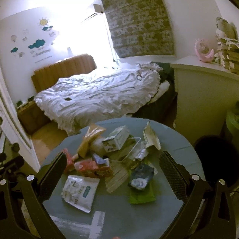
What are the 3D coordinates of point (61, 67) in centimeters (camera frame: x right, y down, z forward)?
(-124.7, -115.1, 210.3)

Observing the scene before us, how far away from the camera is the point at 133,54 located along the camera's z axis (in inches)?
74.18

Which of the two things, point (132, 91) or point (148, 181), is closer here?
point (148, 181)

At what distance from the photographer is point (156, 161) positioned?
321mm

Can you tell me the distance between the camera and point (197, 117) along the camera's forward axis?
618 millimetres

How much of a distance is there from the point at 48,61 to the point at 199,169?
282.5 centimetres

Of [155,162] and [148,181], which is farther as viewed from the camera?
[155,162]

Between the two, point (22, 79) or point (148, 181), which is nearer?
point (148, 181)

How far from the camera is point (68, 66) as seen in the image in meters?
2.211

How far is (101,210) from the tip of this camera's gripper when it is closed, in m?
0.210

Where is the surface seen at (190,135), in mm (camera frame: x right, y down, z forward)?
(528, 114, 717)

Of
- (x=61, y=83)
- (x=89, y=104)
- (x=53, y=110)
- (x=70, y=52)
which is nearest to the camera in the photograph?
(x=89, y=104)

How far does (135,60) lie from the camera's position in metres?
1.939

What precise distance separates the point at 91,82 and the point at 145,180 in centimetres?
199.2

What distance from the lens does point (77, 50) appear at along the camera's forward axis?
2.336m

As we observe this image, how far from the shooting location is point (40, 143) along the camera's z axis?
4.646 ft

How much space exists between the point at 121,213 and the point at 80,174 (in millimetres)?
180

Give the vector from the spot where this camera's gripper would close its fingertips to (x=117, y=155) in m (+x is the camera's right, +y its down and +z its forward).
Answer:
(0.002, 0.081, 0.236)

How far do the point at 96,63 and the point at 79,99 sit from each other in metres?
1.916

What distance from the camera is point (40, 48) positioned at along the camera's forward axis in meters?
1.656

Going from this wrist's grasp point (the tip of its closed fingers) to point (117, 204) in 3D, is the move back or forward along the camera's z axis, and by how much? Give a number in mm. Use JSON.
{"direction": "forward", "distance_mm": 98}

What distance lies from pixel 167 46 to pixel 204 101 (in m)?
1.389

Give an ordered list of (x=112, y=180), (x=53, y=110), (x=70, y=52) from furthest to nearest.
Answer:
(x=70, y=52) > (x=53, y=110) > (x=112, y=180)

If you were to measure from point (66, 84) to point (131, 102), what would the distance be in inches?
66.20

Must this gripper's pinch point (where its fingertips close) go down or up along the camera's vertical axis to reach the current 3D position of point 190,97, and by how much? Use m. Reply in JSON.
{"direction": "up", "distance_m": 0.177}

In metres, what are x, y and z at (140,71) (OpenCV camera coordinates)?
(0.297, -0.662, 1.472)

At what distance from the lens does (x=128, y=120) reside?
1.712 ft
